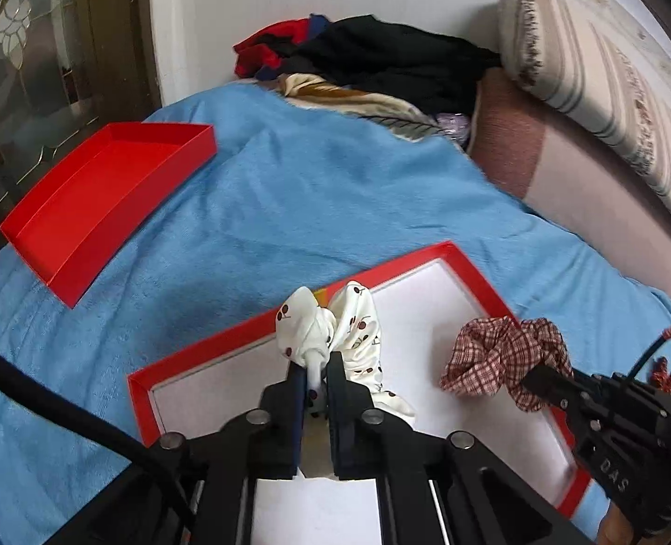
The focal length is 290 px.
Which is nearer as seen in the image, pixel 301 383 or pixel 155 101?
pixel 301 383

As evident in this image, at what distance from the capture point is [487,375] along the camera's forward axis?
0.489 ft

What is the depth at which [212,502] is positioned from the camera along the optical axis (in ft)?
0.14

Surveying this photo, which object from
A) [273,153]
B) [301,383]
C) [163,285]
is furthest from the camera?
[273,153]

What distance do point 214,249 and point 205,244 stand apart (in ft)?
0.04

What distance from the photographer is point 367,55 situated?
1.303ft

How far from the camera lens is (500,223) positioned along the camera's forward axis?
0.32 m

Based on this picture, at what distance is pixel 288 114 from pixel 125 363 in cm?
34.8

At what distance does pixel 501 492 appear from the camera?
46 millimetres

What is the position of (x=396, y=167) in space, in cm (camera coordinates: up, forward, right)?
(12.5, 31.9, 7.2)

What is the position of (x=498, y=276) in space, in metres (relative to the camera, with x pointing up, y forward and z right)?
(-0.002, 0.256, 0.164)

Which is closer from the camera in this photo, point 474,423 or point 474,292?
point 474,423

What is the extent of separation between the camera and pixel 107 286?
0.598ft

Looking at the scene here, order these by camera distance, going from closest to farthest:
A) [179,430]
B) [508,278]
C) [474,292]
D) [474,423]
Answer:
[179,430]
[474,423]
[474,292]
[508,278]

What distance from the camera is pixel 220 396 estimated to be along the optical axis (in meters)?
0.15

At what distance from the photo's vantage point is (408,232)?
273mm

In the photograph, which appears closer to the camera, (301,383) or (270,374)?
(301,383)

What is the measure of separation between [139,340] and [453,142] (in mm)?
461

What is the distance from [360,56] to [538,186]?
372 millimetres

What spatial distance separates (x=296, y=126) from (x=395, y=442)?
359mm

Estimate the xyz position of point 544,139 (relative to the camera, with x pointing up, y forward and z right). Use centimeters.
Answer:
(21.6, 33.1, 33.6)

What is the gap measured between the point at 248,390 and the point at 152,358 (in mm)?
72

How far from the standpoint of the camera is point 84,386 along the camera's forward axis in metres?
0.13
